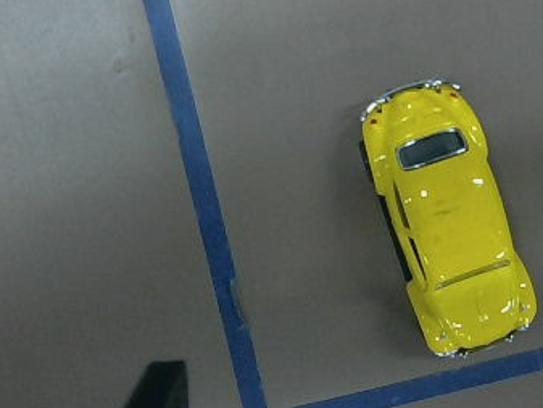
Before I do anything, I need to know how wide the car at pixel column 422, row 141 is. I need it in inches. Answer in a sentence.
To fit around the car at pixel column 422, row 141, the fingers should spread 1.7 inches.
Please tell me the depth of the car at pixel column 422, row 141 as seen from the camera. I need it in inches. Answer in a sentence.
Seen from the camera, the car at pixel column 422, row 141 lies at a depth of 10.6 inches.
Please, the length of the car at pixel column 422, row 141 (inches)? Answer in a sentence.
The longest visible dimension of the car at pixel column 422, row 141 is 4.1 inches.
